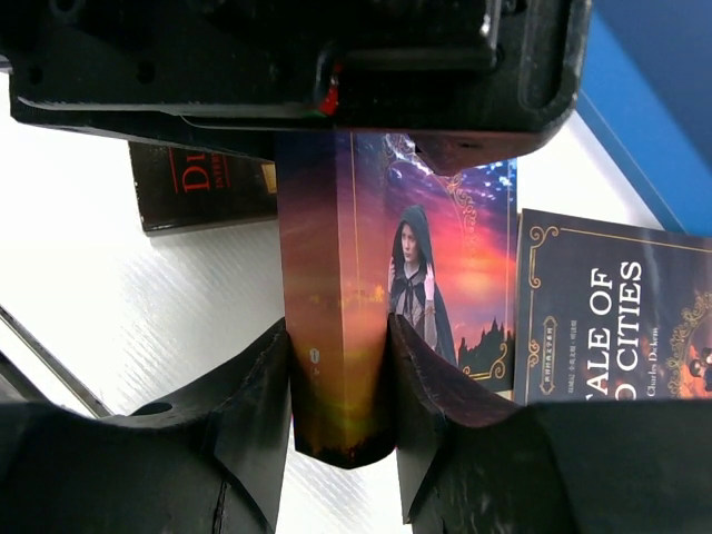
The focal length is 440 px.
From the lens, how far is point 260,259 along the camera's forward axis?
218mm

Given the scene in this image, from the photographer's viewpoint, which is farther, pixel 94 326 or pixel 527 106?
pixel 94 326

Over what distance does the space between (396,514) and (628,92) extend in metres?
0.288

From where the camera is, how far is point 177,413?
0.072m

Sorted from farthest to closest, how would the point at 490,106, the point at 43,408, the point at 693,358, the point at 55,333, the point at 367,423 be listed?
1. the point at 693,358
2. the point at 55,333
3. the point at 367,423
4. the point at 490,106
5. the point at 43,408

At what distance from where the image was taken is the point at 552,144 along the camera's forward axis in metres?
0.272

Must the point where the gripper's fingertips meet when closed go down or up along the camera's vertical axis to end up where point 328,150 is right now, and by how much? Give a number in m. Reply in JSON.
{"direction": "up", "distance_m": 0.050}

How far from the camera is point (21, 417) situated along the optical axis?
0.034m

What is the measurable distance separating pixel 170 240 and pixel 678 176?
1.014 ft

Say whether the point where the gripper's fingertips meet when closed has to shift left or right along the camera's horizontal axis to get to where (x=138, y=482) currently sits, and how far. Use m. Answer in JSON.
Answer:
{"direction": "left", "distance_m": 0.020}

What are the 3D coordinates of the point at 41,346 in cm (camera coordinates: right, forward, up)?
(-13.8, 18.9, -3.3)

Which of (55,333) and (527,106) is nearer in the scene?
(527,106)

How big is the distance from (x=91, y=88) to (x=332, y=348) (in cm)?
7.6

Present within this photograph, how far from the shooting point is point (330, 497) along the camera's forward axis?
0.215 meters

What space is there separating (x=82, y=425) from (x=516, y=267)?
0.693 feet

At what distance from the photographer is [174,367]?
203 mm

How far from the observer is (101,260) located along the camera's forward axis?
19.9cm

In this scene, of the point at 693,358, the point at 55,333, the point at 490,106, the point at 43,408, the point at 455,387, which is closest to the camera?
the point at 43,408

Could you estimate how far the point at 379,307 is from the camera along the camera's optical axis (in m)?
0.119

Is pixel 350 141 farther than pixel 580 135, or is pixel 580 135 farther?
pixel 580 135

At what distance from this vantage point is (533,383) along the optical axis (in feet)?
0.714

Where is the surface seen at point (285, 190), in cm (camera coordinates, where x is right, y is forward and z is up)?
(-2.0, 12.2, 2.2)

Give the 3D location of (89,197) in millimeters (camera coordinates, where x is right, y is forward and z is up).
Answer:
(-124, 200, 33)

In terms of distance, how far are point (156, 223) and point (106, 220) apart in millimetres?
28

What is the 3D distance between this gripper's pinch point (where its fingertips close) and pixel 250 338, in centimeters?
8.1

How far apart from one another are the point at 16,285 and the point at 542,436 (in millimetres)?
225

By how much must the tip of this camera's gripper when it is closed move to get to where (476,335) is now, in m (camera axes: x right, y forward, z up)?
(0.062, 0.061, -0.012)
